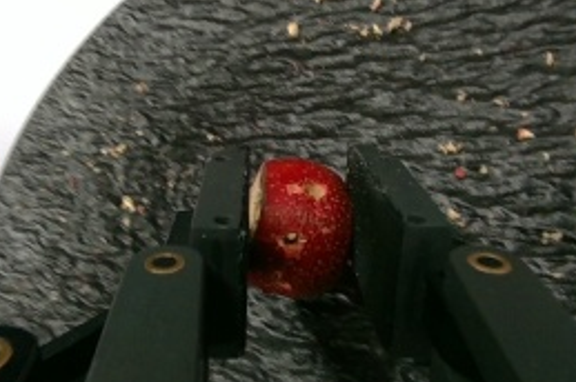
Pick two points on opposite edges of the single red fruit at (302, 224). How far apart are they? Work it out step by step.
Actual span: about 2.6 cm
Edge pixels: (298, 298), (307, 161)
Span in pixels = sqrt((307 - 298)^2 + (298 - 161)^2) = 137 px
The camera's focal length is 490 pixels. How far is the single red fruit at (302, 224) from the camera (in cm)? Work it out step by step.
Depth = focal length * actual span / span in pixels = 490 * 2.6 / 137 = 9.3 cm
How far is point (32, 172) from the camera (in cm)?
17.8
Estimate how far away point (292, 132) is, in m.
0.143
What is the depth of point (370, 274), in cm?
8.4
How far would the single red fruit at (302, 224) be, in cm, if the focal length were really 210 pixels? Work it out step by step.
Depth = focal length * actual span / span in pixels = 210 * 2.6 / 137 = 4.0 cm
